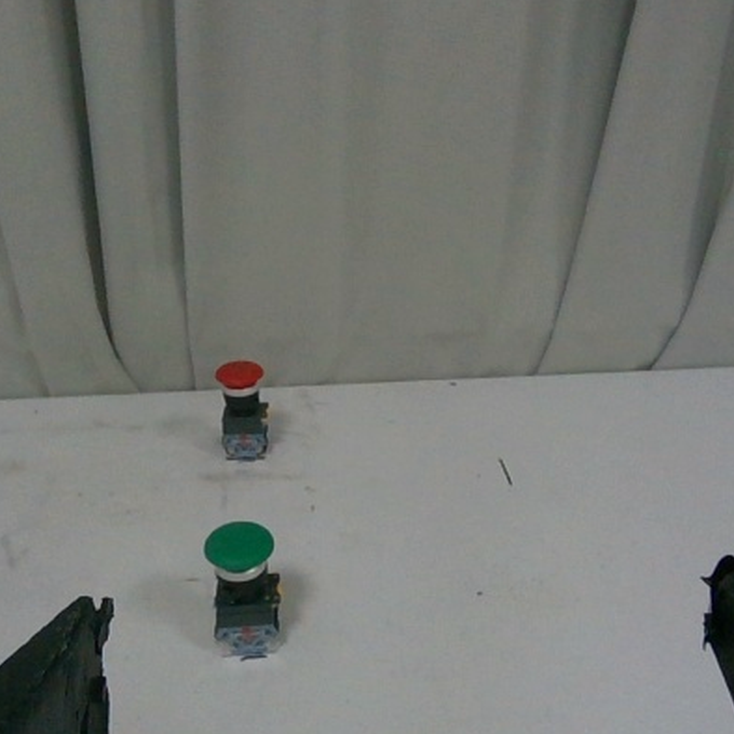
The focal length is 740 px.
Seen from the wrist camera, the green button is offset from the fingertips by 5.3 cm left.
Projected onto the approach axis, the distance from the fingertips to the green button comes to 25.0 cm.
